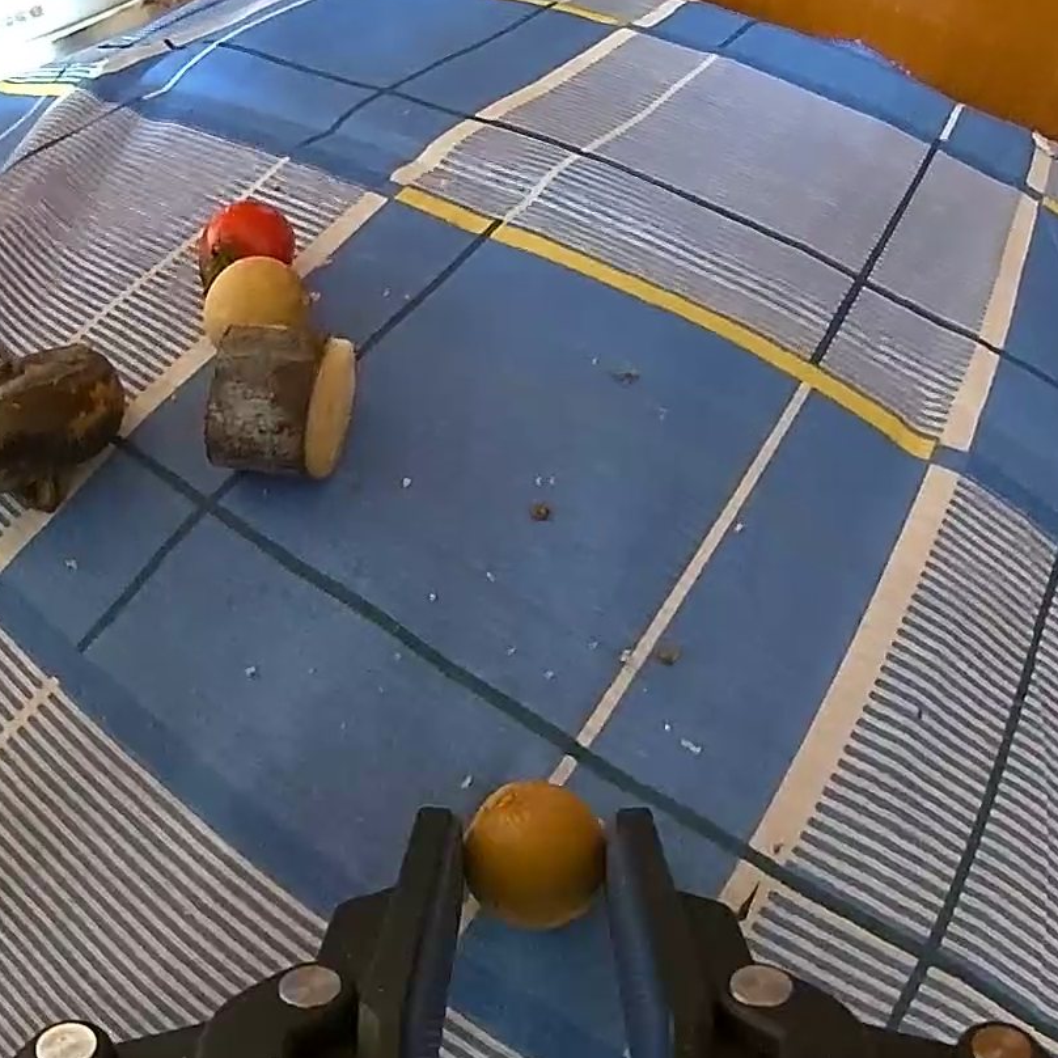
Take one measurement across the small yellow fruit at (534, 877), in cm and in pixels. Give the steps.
Real size ≈ 2.3 cm
Endpoints: (534, 782), (534, 929)
Size in the image = 929 - 782 = 147 px
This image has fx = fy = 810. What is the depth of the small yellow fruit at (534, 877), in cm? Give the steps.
Depth = focal length * real size / size in the image = 810 * 2.3 / 147 = 12.7 cm
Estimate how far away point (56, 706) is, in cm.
14.2
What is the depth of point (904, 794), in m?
0.14
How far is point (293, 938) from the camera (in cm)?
12.7
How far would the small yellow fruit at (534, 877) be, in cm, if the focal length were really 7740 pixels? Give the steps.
Depth = focal length * real size / size in the image = 7740 * 2.3 / 147 = 121.1 cm
